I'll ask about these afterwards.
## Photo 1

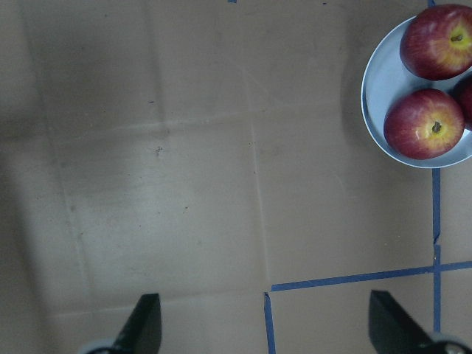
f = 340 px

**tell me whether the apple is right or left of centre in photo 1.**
right

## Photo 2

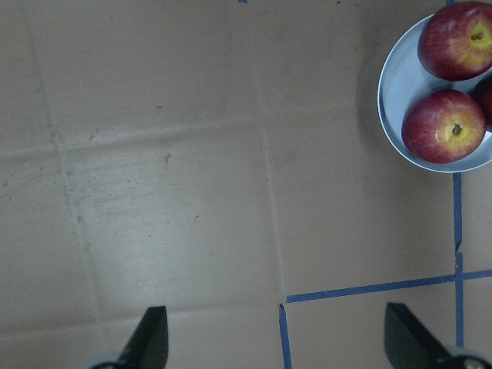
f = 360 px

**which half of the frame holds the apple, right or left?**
right

